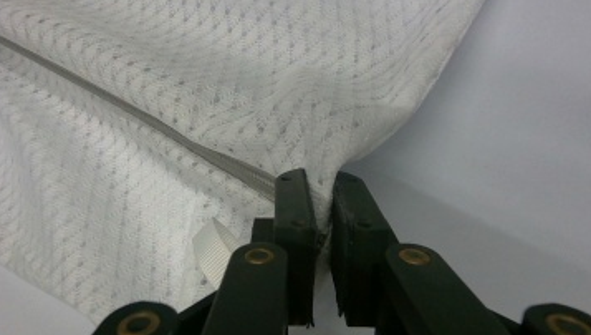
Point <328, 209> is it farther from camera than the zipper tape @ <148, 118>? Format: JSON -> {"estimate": false}
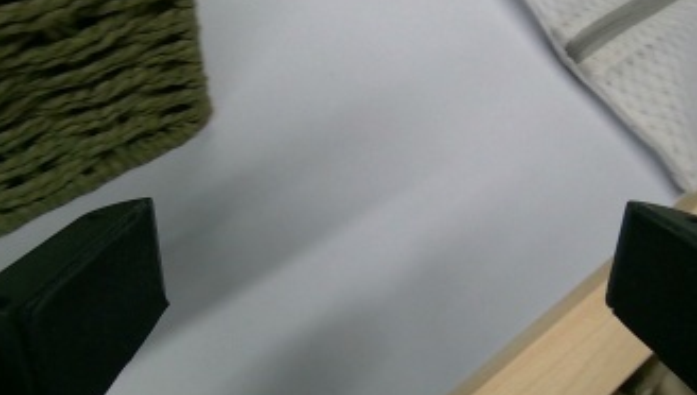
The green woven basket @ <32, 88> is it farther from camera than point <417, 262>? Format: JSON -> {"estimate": false}
